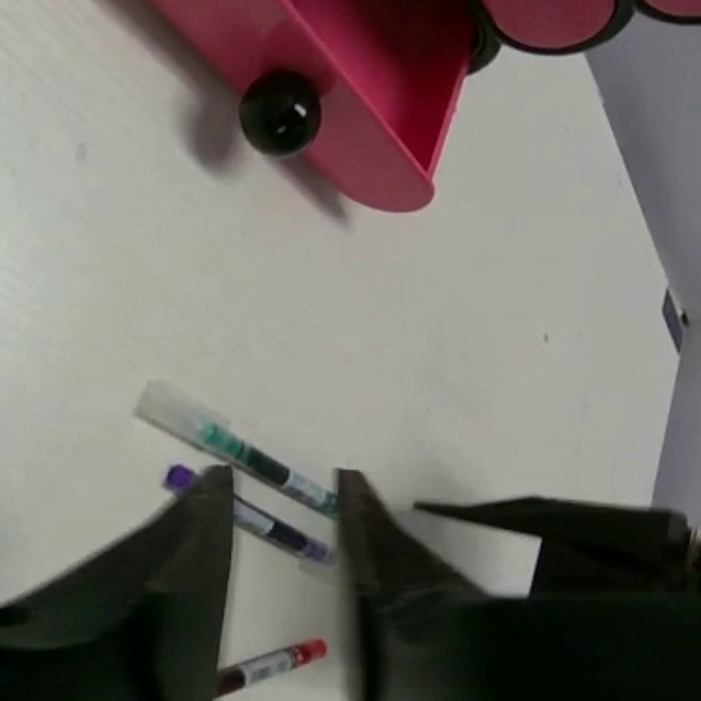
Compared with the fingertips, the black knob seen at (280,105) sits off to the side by 0.7cm to the left.
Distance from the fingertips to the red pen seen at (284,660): 21.8cm.
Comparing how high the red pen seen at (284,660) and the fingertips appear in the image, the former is lower.
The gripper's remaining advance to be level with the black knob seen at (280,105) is 16.9cm.
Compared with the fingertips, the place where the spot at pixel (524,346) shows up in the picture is higher.
